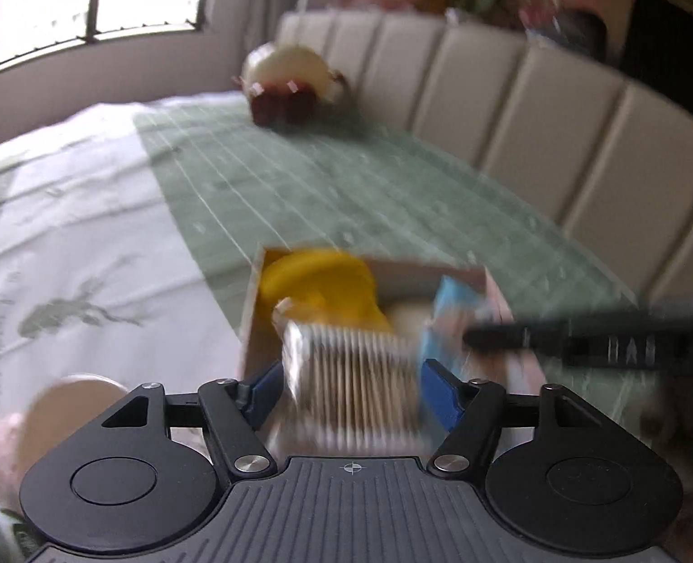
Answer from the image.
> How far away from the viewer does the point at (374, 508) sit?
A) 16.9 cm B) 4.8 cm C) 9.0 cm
B
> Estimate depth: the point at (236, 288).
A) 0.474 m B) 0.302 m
B
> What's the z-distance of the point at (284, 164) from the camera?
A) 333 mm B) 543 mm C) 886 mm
B
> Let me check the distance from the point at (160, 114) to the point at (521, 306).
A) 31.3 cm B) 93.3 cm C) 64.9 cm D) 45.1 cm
B
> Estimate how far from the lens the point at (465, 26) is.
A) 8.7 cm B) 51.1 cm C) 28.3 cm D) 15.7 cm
B
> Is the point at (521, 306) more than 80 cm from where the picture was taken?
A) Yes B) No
B
